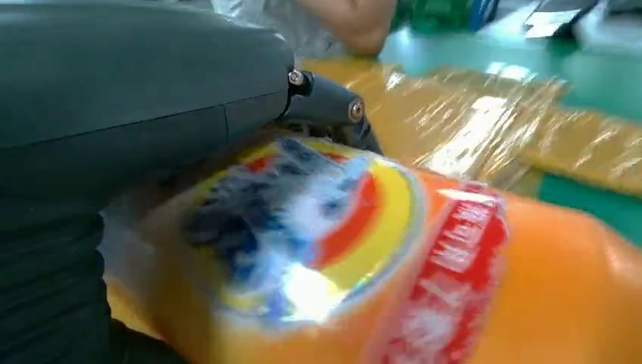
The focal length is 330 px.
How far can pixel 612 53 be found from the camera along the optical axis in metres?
0.424
